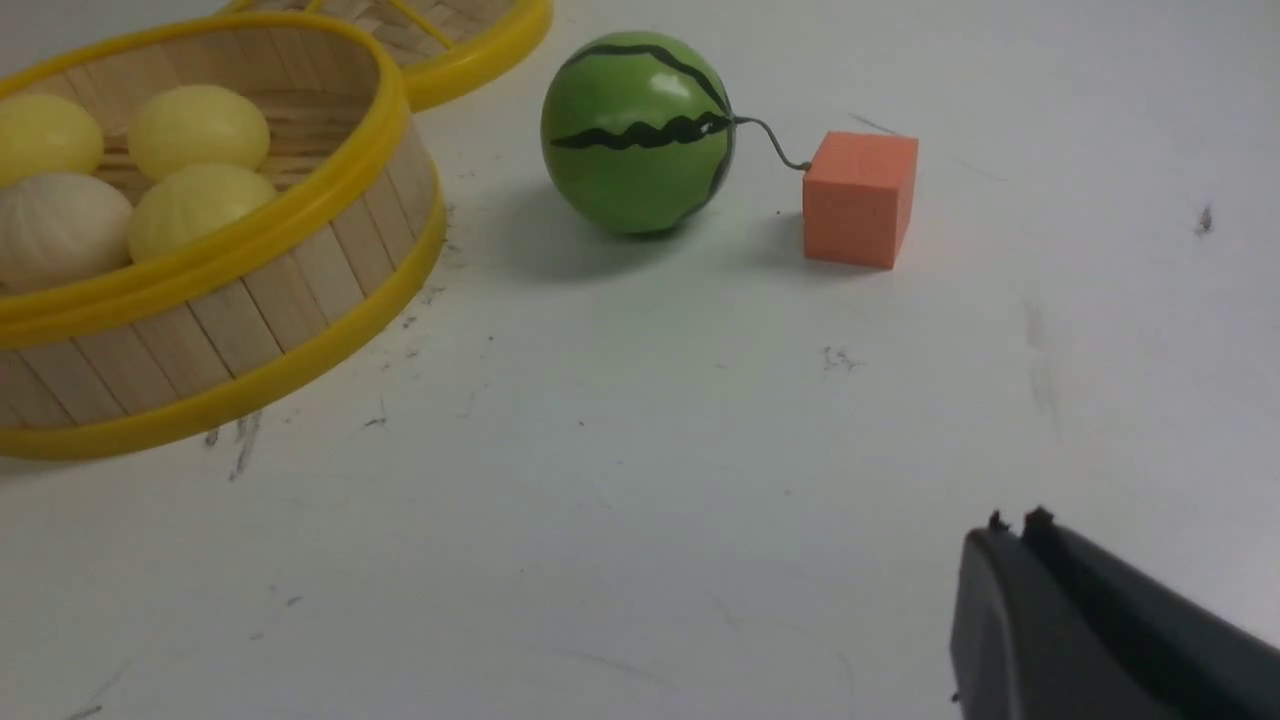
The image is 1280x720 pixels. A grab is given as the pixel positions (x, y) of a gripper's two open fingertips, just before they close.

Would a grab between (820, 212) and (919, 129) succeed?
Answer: No

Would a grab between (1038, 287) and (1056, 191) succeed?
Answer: No

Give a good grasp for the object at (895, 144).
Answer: [[789, 212], [939, 231]]

